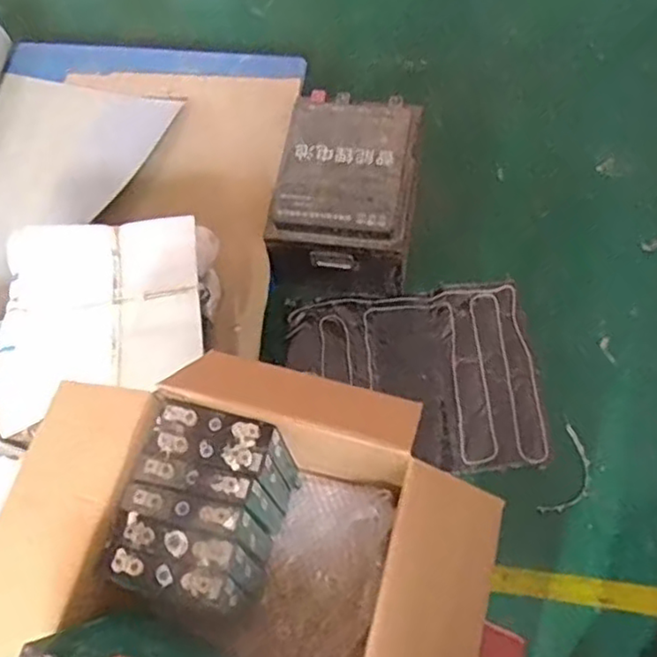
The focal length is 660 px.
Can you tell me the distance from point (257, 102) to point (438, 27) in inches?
23.06

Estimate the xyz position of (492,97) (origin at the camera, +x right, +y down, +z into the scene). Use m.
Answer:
(0.434, -0.611, 1.741)

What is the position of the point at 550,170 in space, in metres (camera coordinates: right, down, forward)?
(0.558, -0.396, 1.653)

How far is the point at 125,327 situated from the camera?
45.65 inches

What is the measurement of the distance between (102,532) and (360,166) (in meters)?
0.942

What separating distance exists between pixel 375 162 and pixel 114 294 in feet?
2.004

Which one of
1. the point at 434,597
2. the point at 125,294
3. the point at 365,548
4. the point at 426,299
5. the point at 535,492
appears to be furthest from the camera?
the point at 426,299

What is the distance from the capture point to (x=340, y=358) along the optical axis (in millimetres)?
1537

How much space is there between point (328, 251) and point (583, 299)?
61.5 centimetres

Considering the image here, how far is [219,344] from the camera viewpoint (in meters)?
1.398

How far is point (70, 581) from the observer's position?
2.219 feet

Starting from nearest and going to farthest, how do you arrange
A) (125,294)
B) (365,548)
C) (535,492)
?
(365,548)
(125,294)
(535,492)

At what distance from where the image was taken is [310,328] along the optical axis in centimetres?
155.6

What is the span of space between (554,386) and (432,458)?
0.316 m

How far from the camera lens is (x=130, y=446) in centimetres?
73.8

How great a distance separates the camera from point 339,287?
1565mm

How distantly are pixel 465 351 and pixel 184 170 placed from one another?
0.780m

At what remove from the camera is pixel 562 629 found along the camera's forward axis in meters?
1.283

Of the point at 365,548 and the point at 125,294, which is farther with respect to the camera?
the point at 125,294

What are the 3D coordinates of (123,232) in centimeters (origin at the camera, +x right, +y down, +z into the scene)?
(-38.3, -17.9, 122.6)

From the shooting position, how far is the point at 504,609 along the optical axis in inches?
50.63

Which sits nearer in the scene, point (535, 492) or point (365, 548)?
point (365, 548)

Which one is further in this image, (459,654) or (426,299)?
(426,299)
